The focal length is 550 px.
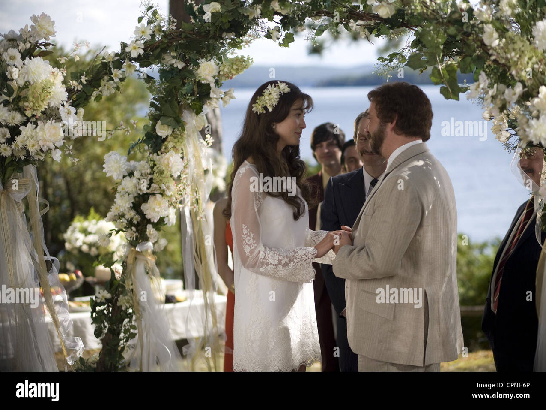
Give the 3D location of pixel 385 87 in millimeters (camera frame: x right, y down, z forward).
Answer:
(557, -579, 2701)

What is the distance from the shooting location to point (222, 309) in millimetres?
5265

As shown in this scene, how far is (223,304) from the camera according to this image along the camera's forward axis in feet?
17.5

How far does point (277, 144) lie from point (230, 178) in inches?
13.4

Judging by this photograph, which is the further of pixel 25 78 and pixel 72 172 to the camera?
pixel 72 172

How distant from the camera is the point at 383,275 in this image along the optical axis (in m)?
2.55

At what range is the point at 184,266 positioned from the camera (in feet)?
11.0

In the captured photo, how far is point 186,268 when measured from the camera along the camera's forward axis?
3324 millimetres

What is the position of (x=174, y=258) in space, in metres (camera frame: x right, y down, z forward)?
(-1.82, 0.99, 10.12)

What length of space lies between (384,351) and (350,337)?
0.19m

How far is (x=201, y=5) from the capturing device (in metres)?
3.00

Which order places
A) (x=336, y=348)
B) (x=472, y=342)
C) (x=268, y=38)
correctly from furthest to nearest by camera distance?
1. (x=472, y=342)
2. (x=336, y=348)
3. (x=268, y=38)

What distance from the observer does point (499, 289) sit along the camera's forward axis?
318 centimetres

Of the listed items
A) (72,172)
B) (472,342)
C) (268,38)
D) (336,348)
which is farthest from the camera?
(72,172)

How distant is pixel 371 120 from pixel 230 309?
1804 millimetres

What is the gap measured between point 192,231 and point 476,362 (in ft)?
13.5

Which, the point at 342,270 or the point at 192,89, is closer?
the point at 342,270

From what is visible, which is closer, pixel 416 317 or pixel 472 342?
pixel 416 317

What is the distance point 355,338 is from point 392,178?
0.80 m

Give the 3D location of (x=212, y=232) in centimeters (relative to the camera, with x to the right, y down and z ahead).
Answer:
(-41, 18, 368)

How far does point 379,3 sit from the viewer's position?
2731 mm

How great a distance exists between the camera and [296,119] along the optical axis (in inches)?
124

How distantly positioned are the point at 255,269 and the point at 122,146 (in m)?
7.21
